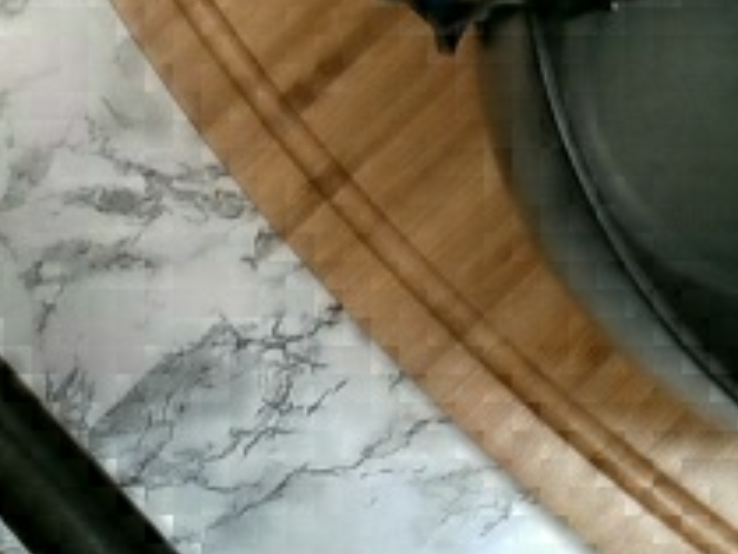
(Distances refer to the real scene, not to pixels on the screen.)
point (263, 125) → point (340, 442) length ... 90 mm
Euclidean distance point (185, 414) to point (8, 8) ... 132 mm
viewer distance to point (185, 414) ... 306 mm
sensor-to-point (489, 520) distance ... 303 mm
